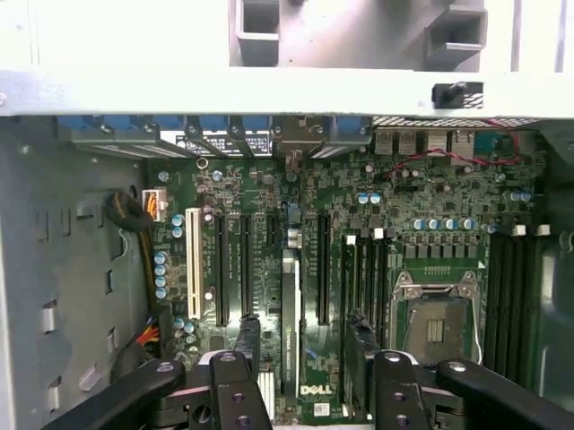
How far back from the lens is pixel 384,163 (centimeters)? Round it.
28 cm
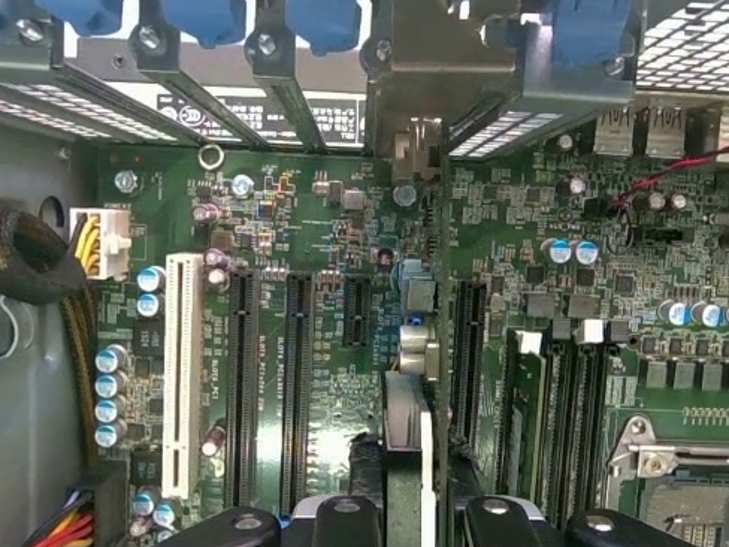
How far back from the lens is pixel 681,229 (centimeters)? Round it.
21 cm
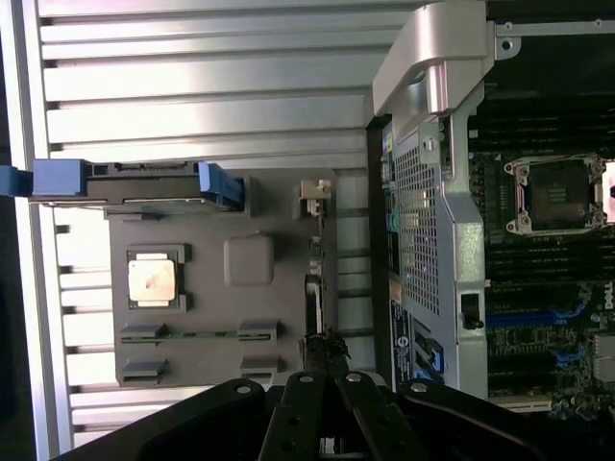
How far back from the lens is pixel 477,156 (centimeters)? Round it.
35 cm
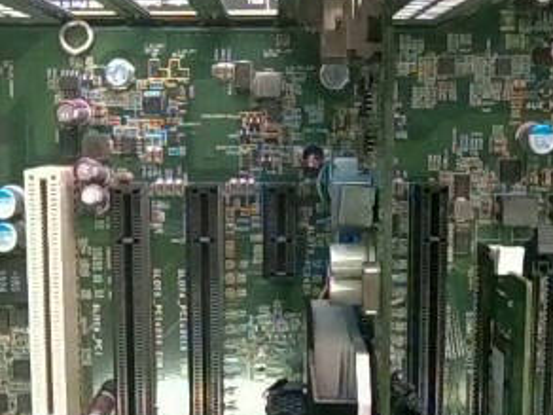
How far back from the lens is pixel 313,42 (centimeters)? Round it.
20 cm
